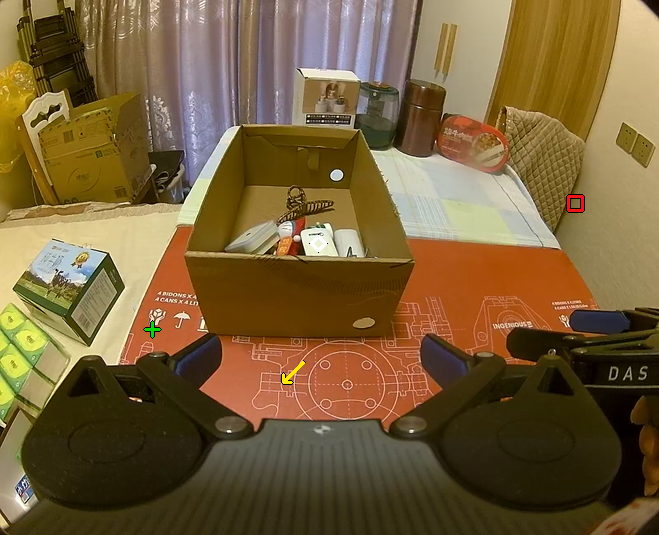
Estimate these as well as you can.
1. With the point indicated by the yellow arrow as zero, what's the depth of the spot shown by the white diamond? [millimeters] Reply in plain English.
The spot shown by the white diamond sits deeper in the scene than the point indicated by the yellow arrow, by 96mm.
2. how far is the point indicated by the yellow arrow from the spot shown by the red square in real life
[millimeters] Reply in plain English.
The 3D distance between the spot shown by the red square and the point indicated by the yellow arrow comes to 1233mm.
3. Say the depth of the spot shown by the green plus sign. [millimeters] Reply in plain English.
The depth at the spot shown by the green plus sign is 333mm.
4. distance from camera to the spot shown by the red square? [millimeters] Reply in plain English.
The spot shown by the red square lies at roughly 883mm from the camera.
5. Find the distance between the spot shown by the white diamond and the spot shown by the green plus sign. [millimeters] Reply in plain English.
Straight-line distance, the spot shown by the white diamond to the spot shown by the green plus sign: 242mm.
